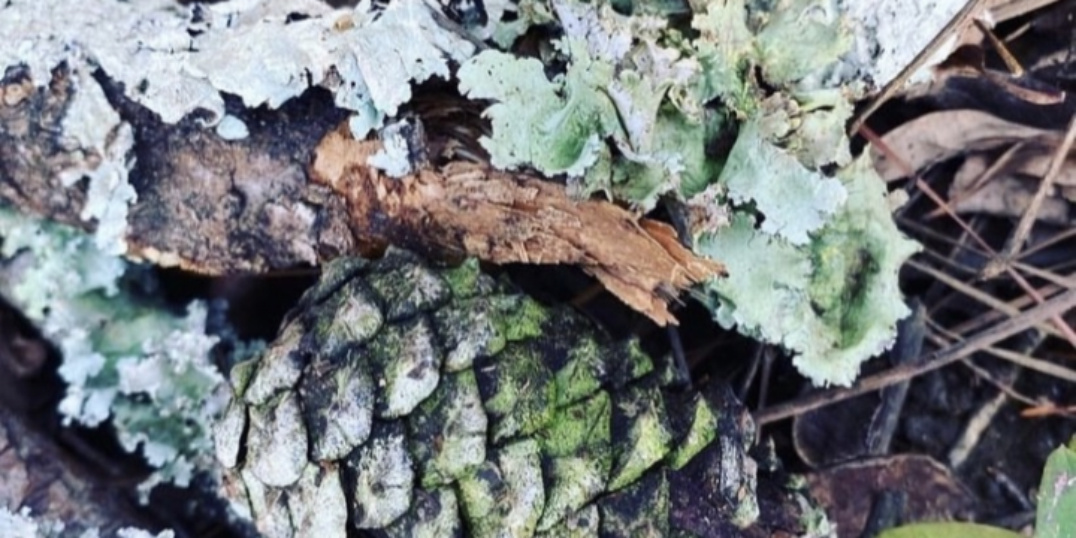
Input: What's the camera's distance to the pale green foliose lichen @ (818, 281) (cm)?
Output: approximately 21.0 centimetres
Input: What's the 3D distance the spot at pixel (21, 35) to the pale green foliose lichen @ (818, 281) (cm)?
Output: approximately 10.0 centimetres
Input: the depth at the bark fragment @ (511, 224) (cm)?
Output: approximately 20.3 centimetres
Input: Guess how far the spot at pixel (21, 35) is from the lens. In cm, please.
Output: approximately 20.5 centimetres
Input: How much distance separates the camera from the spot at pixel (984, 123) (cm)?
Output: approximately 22.4 centimetres
